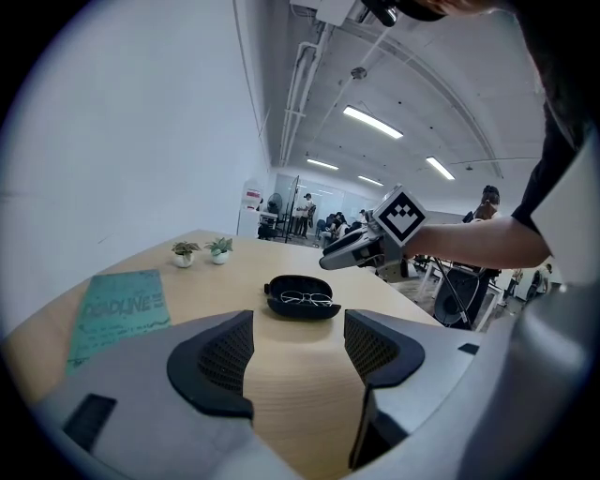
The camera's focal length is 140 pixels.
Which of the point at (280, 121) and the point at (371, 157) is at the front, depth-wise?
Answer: the point at (280, 121)
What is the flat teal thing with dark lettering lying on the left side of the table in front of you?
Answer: It looks like a teal book or notebook with a title printed on its cover.
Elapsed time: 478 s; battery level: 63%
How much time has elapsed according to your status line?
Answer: The elapsed time is 478 s.
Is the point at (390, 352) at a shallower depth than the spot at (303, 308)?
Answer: yes
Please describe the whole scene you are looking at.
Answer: Your gripper's jaws are open over a light wooden table that holds an open dark case with eyeglasses, two small potted plants and a teal book. On the right, a person's arm reaches in near another gripper-like device with a black-and-white square marker. Behind the table is a bright room with white walls, ceiling lights and several people in the background.
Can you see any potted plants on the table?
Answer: Yes, there are two small potted plants on the table.
